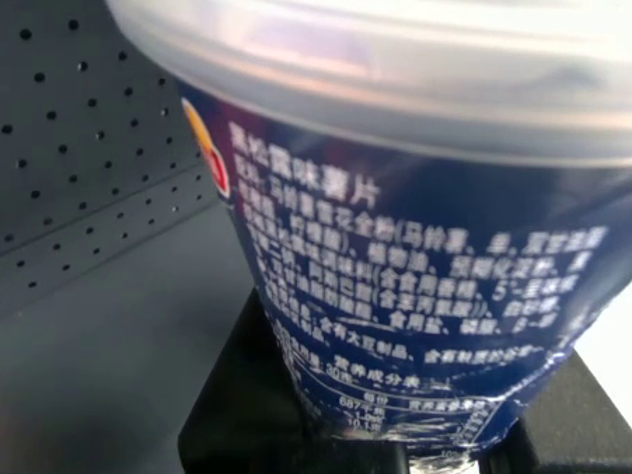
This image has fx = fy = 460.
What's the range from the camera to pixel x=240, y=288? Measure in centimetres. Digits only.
41.6

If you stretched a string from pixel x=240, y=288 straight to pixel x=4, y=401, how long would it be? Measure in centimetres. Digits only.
18.5

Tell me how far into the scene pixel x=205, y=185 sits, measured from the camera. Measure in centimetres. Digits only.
42.3

